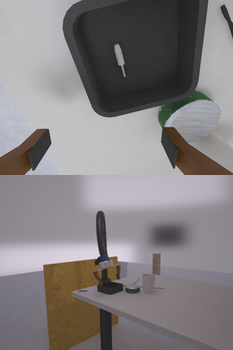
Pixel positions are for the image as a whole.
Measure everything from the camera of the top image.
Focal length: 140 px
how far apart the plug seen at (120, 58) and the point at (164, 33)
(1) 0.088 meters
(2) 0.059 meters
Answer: (2)
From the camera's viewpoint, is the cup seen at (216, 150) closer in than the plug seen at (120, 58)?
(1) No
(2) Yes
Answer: (1)
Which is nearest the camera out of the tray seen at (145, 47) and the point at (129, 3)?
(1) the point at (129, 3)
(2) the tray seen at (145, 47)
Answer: (1)
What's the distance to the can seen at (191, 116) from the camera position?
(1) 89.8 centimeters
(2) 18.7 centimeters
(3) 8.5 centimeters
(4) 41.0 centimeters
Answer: (2)
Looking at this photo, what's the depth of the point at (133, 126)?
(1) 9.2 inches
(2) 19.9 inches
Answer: (1)
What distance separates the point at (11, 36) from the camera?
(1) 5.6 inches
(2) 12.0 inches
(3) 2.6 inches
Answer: (1)
